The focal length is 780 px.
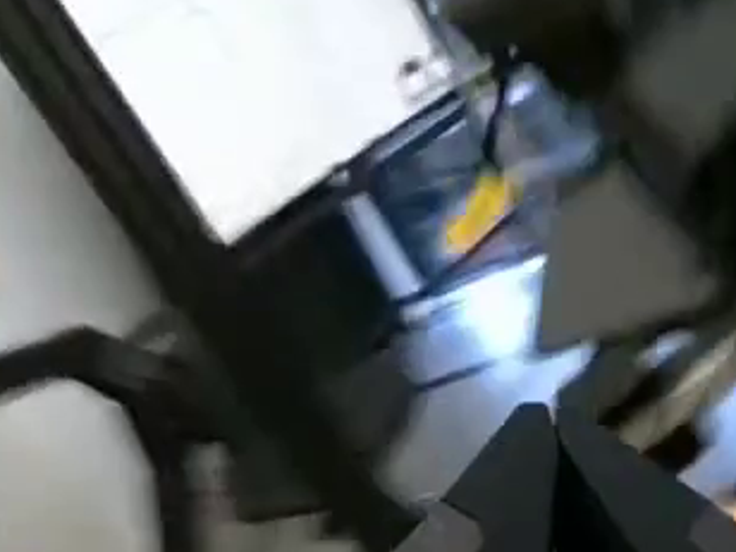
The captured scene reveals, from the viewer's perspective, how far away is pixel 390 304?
306.5 centimetres

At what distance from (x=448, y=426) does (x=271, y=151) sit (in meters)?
1.12

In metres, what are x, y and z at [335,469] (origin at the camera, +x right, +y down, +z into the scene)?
(-0.020, 0.128, 0.515)

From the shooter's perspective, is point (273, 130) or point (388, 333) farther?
point (388, 333)

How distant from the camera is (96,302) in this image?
263.9 cm

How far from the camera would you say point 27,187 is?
2562 mm

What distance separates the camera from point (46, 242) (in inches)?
101.76

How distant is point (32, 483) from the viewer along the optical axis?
90.29 inches

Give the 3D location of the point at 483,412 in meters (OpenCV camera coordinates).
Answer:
(0.405, 0.471, 2.631)

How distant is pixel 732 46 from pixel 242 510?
1519mm

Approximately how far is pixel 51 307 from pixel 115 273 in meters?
0.22

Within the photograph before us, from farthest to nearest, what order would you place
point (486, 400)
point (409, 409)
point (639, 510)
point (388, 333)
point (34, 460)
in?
point (388, 333)
point (486, 400)
point (34, 460)
point (409, 409)
point (639, 510)

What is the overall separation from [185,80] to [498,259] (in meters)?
1.42

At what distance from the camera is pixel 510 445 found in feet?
0.29

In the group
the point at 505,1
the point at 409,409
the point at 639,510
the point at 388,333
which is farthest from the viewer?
the point at 388,333

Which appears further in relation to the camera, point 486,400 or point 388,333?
point 388,333

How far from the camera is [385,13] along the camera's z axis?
9.228 feet

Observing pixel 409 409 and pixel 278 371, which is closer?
pixel 278 371

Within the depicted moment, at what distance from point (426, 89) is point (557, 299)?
83.95 inches

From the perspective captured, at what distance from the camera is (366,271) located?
3043mm

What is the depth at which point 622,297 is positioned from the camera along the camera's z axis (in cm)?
83.5

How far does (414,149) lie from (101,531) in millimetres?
1727

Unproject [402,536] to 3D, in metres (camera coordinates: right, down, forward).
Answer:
(0.025, 0.180, 0.530)
